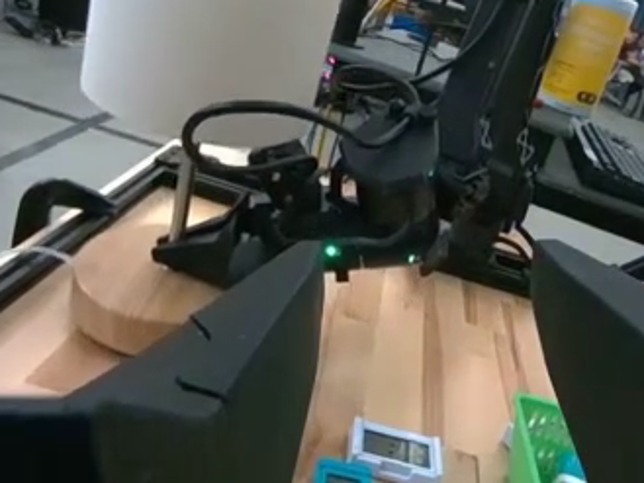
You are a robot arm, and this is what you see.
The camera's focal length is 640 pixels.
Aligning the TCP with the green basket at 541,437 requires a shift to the right.
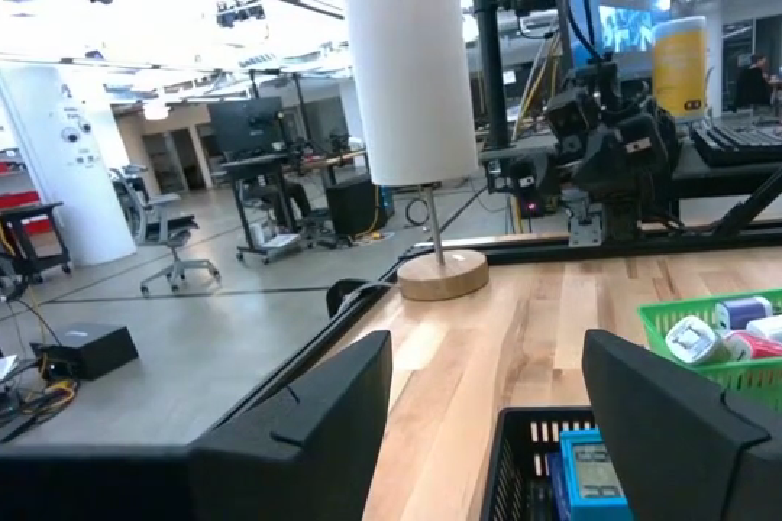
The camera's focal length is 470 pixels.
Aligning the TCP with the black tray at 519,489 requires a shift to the right.
